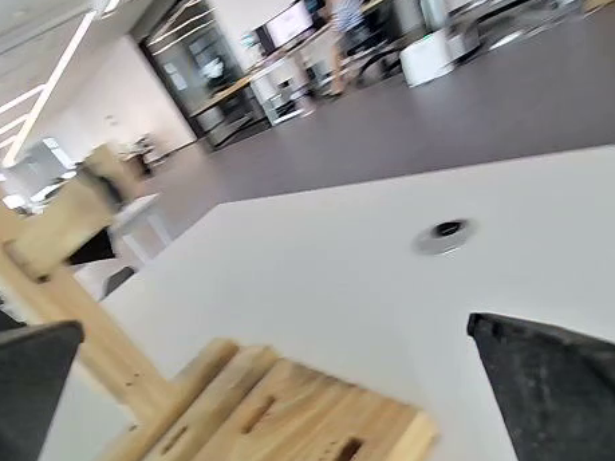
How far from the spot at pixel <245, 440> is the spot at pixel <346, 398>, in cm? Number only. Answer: 7.3
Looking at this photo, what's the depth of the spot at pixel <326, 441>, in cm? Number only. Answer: 22.4
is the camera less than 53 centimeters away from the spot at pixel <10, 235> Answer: yes
